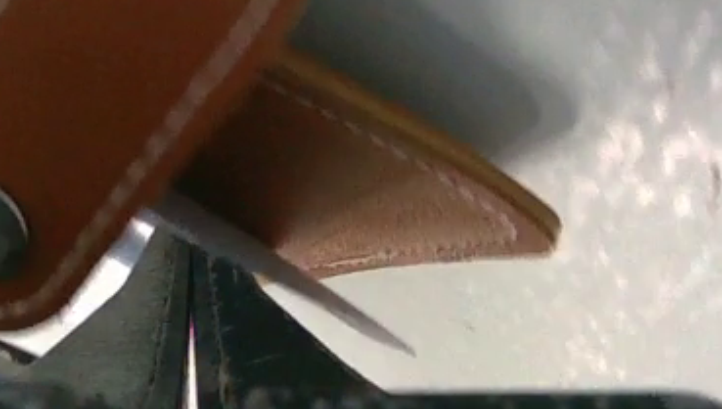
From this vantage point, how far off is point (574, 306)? 13.0 centimetres
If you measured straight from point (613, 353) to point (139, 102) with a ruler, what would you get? 9.8 centimetres
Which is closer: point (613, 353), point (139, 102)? point (139, 102)
